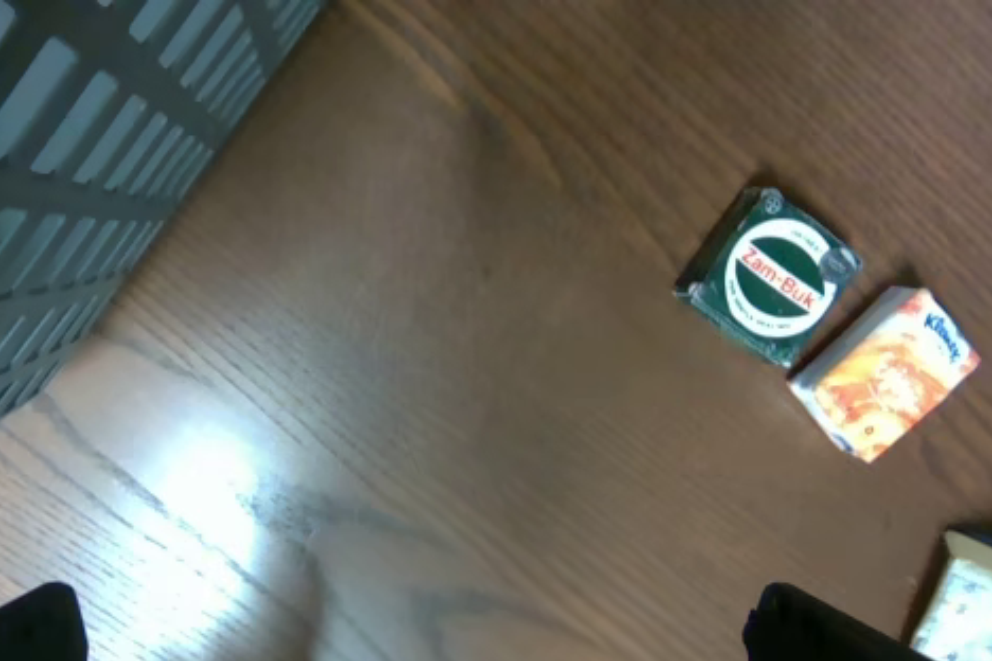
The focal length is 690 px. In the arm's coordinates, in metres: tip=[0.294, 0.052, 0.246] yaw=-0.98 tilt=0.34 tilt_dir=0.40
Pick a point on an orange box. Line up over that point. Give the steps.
Orange box: at (887, 371)
Where the gripper would land: (373, 387)
Offset right in the picture ≈ 0.247 m
Offset up in the picture ≈ 0.013 m
Picture right, in the arm's axes = (cos(yaw), sin(yaw)) = (cos(-0.98), sin(-0.98)) = (0.557, -0.830)
Picture up, in the arm's axes = (-sin(yaw), cos(yaw)) = (0.830, 0.557)
Move = offset right × picture right + offset up × picture up = 0.247 × (0.557, -0.830) + 0.013 × (0.830, 0.557) = (0.148, -0.198) m
New position = tip + move = (0.294, 0.052) + (0.148, -0.198) = (0.442, -0.146) m
Distance to move = √(0.148² + (-0.198)²) = 0.247 m
Lined up before moving (within 0.02 m)? 0.247 ≥ 0.02, so no
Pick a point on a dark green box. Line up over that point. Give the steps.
Dark green box: at (766, 278)
Where the gripper would land: (373, 387)
Offset right in the picture ≈ 0.187 m
Offset up in the picture ≈ 0.056 m
Picture right, in the arm's axes = (cos(yaw), sin(yaw)) = (cos(-0.98), sin(-0.98)) = (0.557, -0.830)
Picture up, in the arm's axes = (-sin(yaw), cos(yaw)) = (0.830, 0.557)
Move = offset right × picture right + offset up × picture up = 0.187 × (0.557, -0.830) + 0.056 × (0.830, 0.557) = (0.151, -0.124) m
New position = tip + move = (0.294, 0.052) + (0.151, -0.124) = (0.445, -0.072) m
Distance to move = √(0.151² + (-0.124)²) = 0.195 m
Lined up before moving (within 0.02 m)? 0.195 ≥ 0.02, so no
